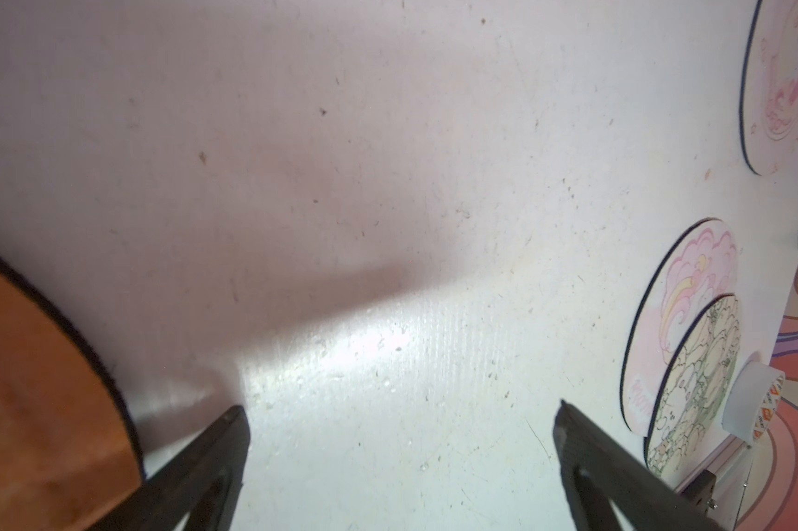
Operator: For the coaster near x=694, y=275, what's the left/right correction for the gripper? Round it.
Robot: right 24 cm
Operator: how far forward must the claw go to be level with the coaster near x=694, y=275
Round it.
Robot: 15 cm
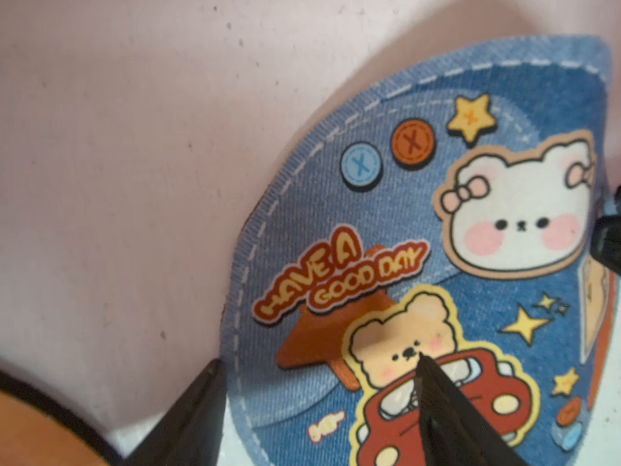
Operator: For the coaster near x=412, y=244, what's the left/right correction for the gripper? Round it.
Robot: right 3 cm
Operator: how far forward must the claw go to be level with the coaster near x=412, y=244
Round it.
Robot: 2 cm
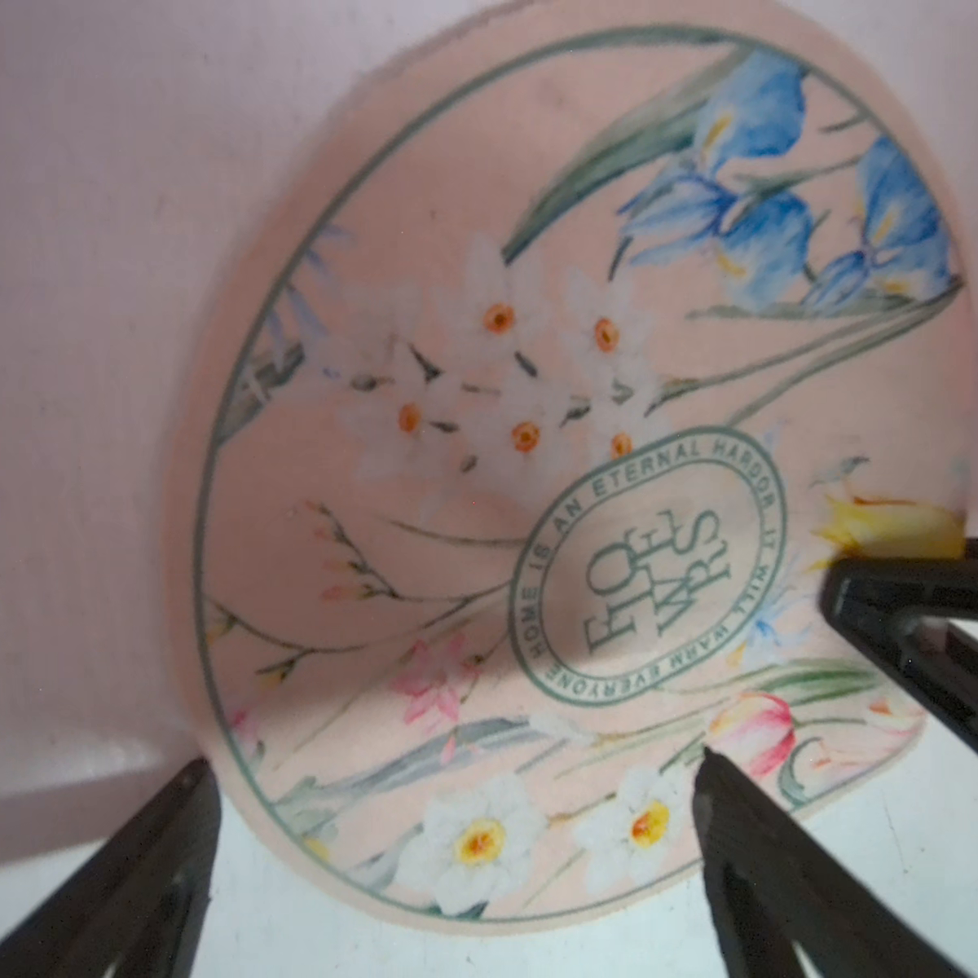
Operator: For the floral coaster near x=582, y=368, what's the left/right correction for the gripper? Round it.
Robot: right 2 cm
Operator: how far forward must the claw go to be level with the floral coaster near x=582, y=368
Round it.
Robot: 3 cm
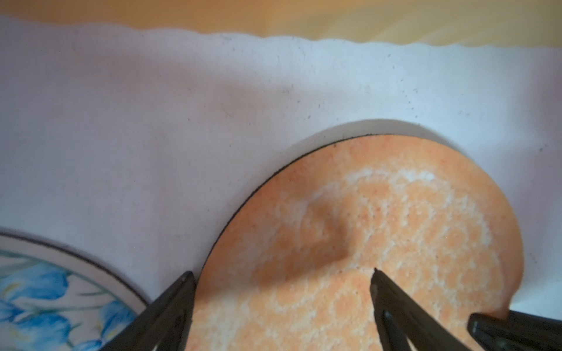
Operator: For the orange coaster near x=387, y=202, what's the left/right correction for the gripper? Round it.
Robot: right 6 cm
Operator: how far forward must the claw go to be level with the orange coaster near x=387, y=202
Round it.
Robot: 3 cm
